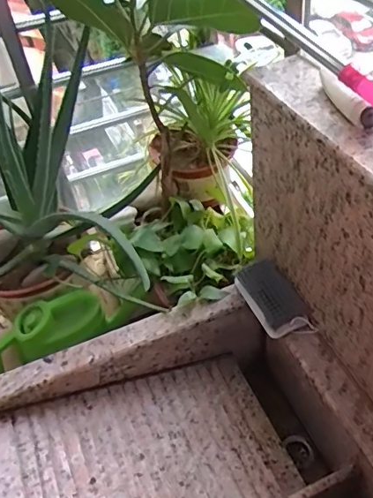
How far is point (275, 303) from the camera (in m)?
0.78
